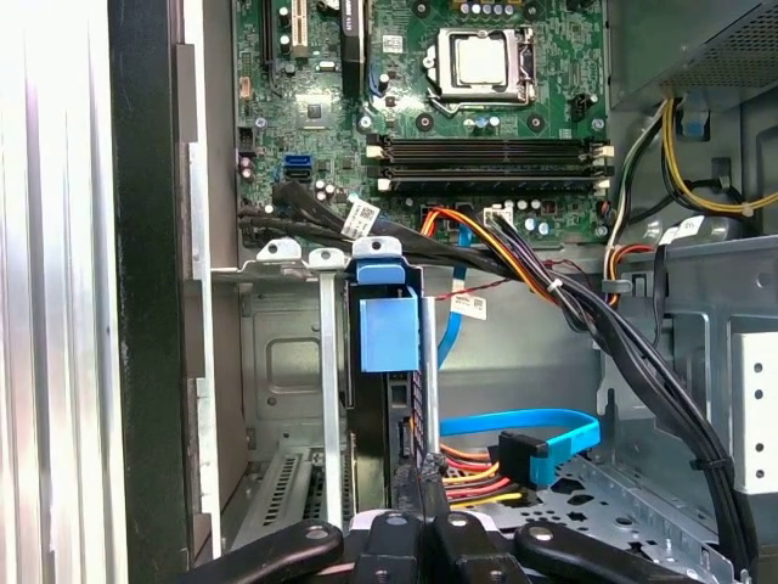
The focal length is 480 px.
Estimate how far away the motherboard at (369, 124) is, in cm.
31.6
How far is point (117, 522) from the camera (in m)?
0.32
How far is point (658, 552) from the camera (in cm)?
21.4
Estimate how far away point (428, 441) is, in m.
0.18
